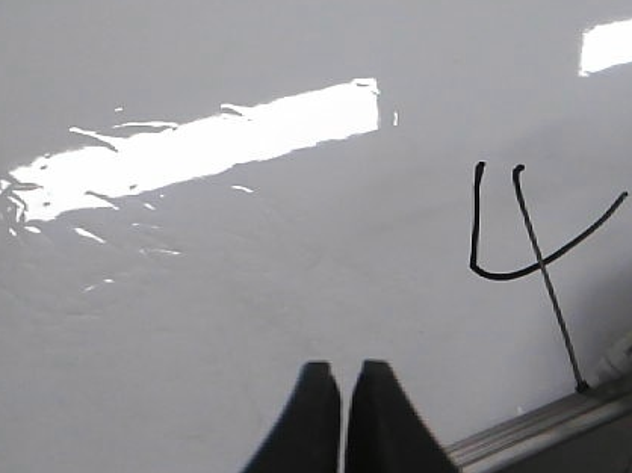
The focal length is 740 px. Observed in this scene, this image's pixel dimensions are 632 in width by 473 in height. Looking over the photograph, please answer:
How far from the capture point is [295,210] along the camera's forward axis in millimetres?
386

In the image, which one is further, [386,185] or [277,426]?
[386,185]

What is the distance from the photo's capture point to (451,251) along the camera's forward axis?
40.5 cm

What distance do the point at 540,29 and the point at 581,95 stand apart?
52 mm

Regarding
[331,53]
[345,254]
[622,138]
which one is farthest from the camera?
[622,138]

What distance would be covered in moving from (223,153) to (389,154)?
0.307 ft

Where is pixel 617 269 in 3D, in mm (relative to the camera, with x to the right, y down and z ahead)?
(176, 19, 432)

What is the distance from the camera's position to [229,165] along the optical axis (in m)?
0.384

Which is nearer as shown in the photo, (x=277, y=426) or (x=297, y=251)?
(x=277, y=426)

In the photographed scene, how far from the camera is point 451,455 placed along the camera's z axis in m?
0.362

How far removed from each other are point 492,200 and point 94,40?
0.232m

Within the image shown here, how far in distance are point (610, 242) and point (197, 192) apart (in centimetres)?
24.3

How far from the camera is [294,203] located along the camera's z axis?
38.7cm

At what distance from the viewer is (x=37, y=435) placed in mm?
320

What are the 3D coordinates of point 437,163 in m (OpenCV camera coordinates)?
(0.070, -0.041, 0.422)

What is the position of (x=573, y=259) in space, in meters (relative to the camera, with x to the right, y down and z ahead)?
(0.148, 0.013, 0.426)

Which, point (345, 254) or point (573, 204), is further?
point (573, 204)

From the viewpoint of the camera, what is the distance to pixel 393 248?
1.297ft

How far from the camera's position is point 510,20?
0.474 metres

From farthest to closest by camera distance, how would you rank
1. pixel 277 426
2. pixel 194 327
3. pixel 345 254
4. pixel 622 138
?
pixel 622 138 → pixel 345 254 → pixel 194 327 → pixel 277 426

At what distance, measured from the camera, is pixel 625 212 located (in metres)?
0.449

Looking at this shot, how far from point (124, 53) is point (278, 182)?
4.06 inches

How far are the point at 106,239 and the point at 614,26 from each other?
1.201 feet
